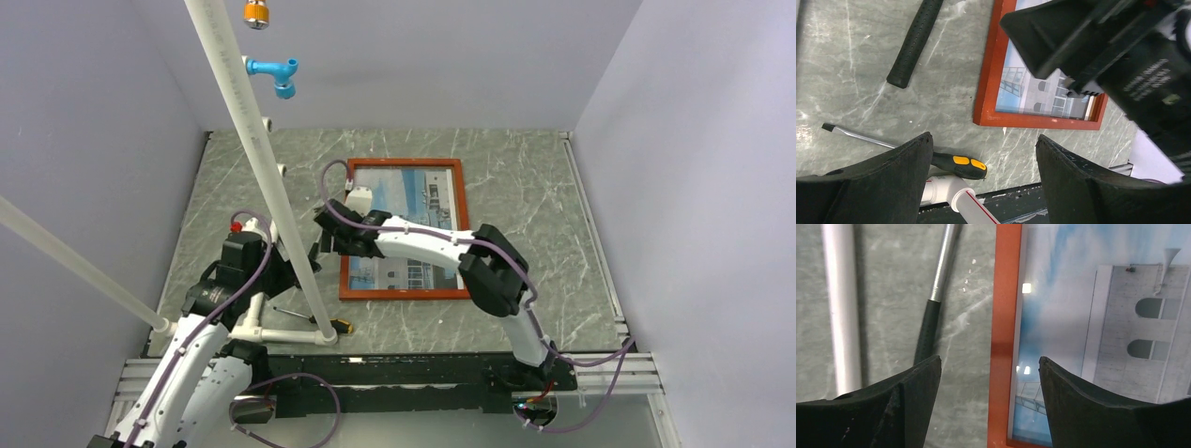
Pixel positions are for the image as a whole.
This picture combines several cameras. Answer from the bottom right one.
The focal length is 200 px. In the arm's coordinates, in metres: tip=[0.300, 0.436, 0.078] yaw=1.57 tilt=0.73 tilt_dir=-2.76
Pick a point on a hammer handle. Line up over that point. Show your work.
Hammer handle: at (929, 326)
Spot straight below the gripper: (1004, 347)
Error right in the image ≈ -0.085 m
Error up in the image ≈ 0.013 m
Image right, in the arm's axes = (cos(yaw), sin(yaw)) = (cos(1.57), sin(1.57)) = (0.001, 1.000)
Image up, in the arm's axes = (-sin(yaw), cos(yaw)) = (-1.000, 0.001)
Move = error right × image right + error up × image up = -0.085 × (0.001, 1.000) + 0.013 × (-1.000, 0.001) = (-0.013, -0.085) m
Target = tip + move = (0.300, 0.436) + (-0.013, -0.085) = (0.287, 0.351) m
Length of the move = √((-0.013)² + (-0.085)²) = 0.086 m
Lined up before moving (within 0.02 m)? 0.086 ≥ 0.02, so no
